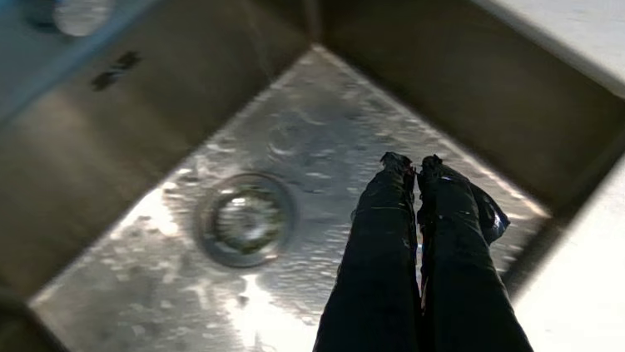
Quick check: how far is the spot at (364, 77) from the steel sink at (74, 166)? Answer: 340 mm
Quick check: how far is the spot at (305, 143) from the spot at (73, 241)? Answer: 278 mm
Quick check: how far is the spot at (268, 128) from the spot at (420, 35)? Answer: 215 mm
